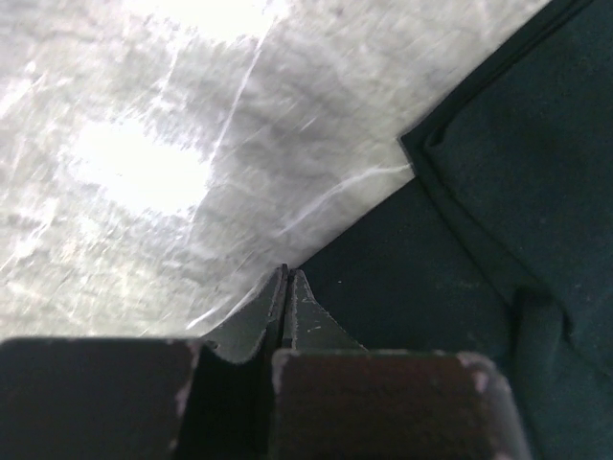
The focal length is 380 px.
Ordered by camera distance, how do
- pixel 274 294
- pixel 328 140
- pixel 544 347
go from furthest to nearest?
pixel 544 347 > pixel 328 140 > pixel 274 294

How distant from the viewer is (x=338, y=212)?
145 millimetres

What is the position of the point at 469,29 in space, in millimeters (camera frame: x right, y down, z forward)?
(56, -69, 126)

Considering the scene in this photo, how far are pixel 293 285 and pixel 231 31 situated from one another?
83mm

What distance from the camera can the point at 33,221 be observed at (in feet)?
0.434

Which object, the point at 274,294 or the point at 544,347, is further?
the point at 544,347

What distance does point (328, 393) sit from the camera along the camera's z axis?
0.101 ft

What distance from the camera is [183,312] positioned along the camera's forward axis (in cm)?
15.4

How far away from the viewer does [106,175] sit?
12.9 cm

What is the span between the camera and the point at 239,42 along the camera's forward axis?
119 mm

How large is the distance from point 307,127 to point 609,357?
0.617 feet

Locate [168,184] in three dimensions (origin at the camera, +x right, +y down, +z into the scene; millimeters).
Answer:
(-49, -17, 133)

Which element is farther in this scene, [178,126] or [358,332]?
[358,332]

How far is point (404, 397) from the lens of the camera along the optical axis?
0.031 meters

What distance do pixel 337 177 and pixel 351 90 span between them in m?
0.031

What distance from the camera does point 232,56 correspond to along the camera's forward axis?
12.0 cm

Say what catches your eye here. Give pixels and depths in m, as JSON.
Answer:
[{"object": "black t-shirt", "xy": [498, 193], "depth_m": 0.146}]

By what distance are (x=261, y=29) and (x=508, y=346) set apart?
0.569 feet
